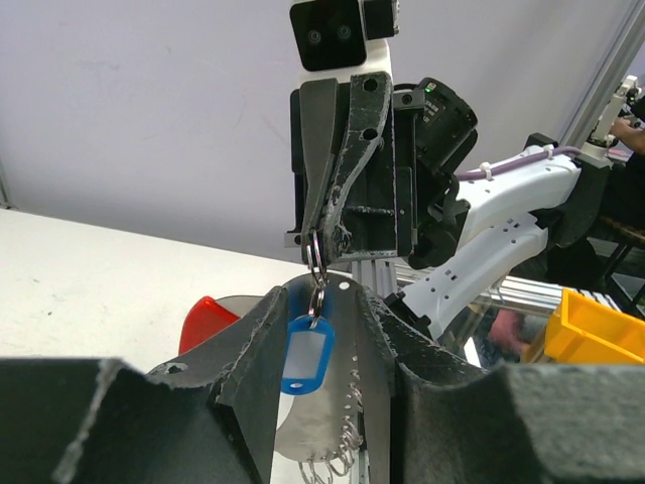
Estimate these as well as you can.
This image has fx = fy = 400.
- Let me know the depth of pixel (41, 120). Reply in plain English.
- By my estimate, pixel (41, 120) is 27.3 inches from the camera.
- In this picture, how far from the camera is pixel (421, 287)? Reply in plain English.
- Looking through the camera, pixel (421, 287) is about 19.3 inches away.
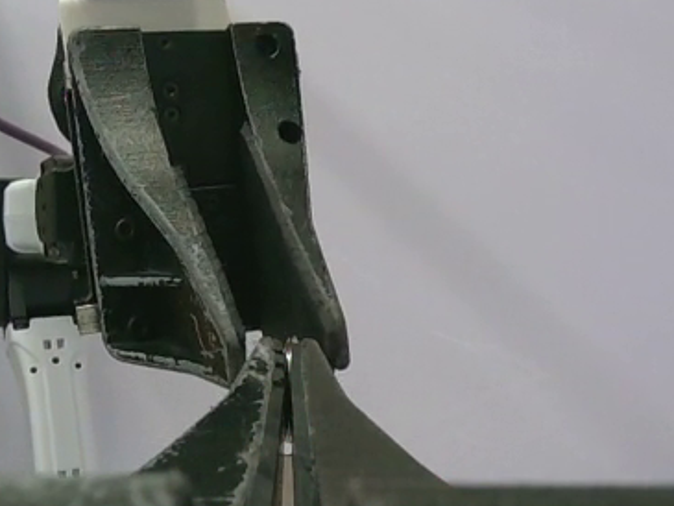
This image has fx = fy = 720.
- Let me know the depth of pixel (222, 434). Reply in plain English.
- By my estimate, pixel (222, 434) is 3.6 inches from the camera.
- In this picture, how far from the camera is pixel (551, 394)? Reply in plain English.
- Looking through the camera, pixel (551, 394) is about 35.5 inches away.
